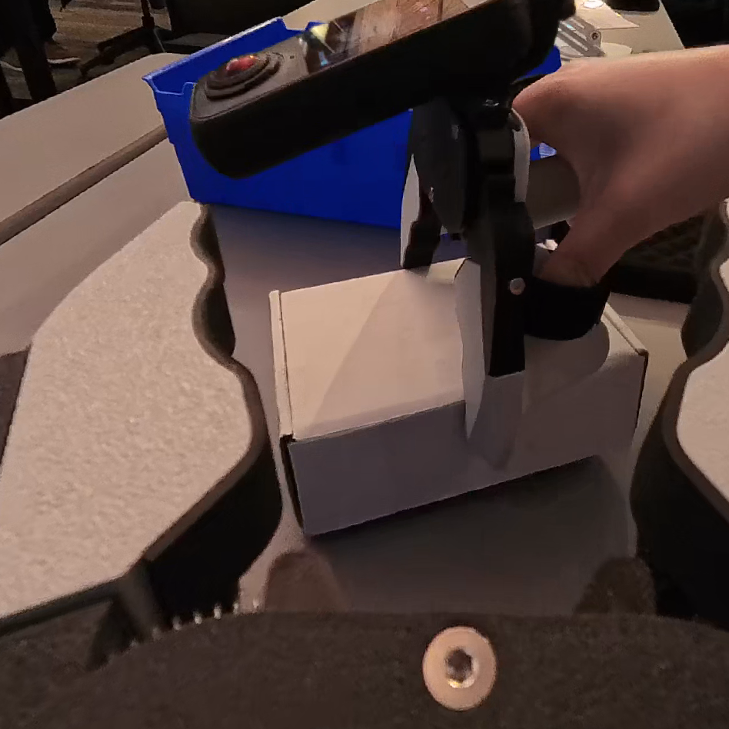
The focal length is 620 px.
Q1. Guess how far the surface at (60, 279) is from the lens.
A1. Maybe 43.5 cm.

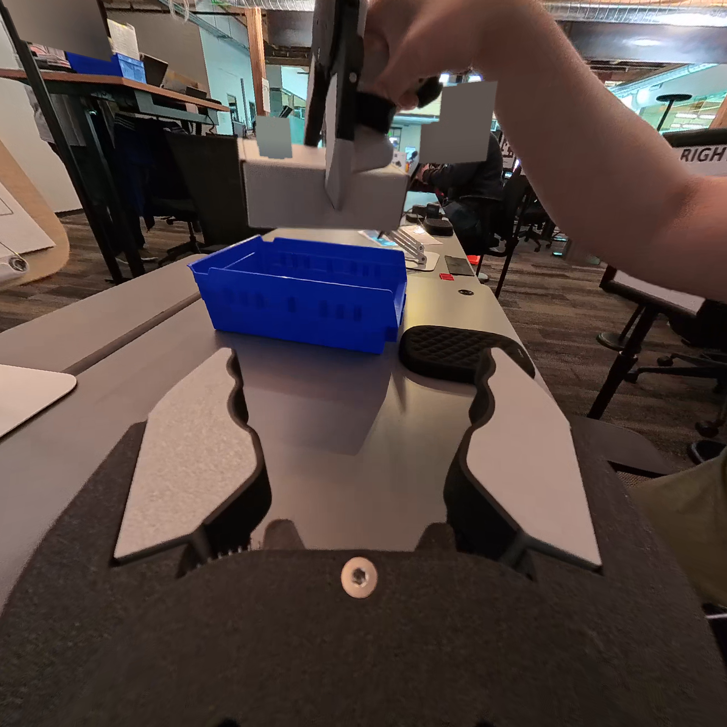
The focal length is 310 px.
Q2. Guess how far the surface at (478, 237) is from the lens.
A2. Maybe 207.4 cm.

